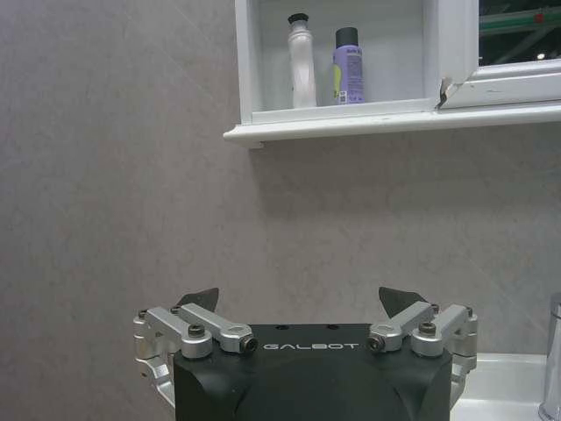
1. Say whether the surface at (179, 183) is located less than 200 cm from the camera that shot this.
Yes.
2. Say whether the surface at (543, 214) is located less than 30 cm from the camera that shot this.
No.
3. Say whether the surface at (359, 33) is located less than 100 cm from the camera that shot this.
Yes.
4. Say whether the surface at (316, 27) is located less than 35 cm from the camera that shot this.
No.
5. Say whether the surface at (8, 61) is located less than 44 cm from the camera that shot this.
No.
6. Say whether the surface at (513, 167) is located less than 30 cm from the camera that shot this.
No.
